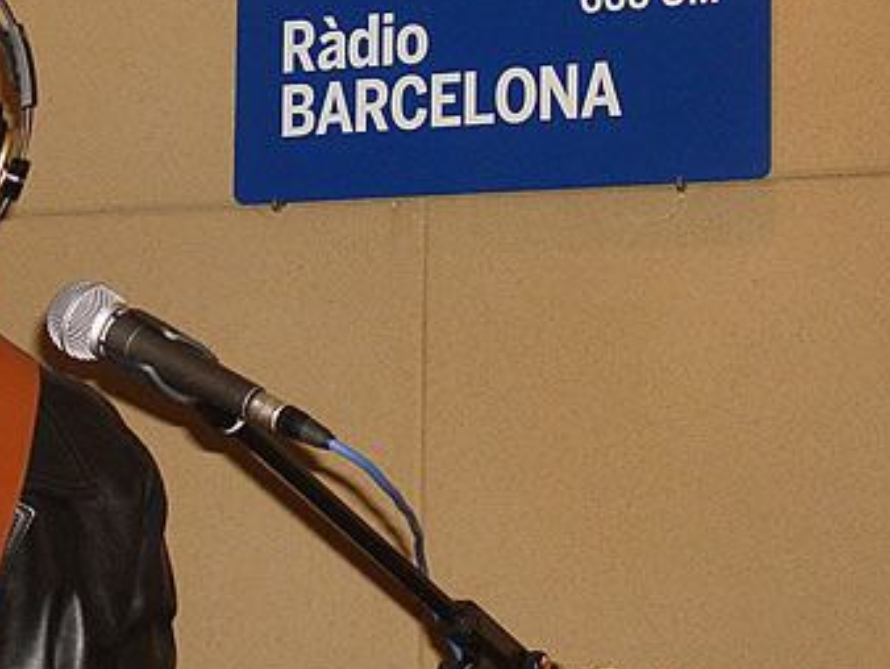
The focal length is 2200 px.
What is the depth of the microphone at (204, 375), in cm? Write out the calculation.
Edges: (63, 289), (330, 449)
True span across the line of sight ≈ 33.8 cm
Span in pixels = √((330 - 63)² + (449 - 289)²) = 311 px
Depth = focal length × true span / span in pixels = 2200 × 33.8 / 311 = 239.1 cm
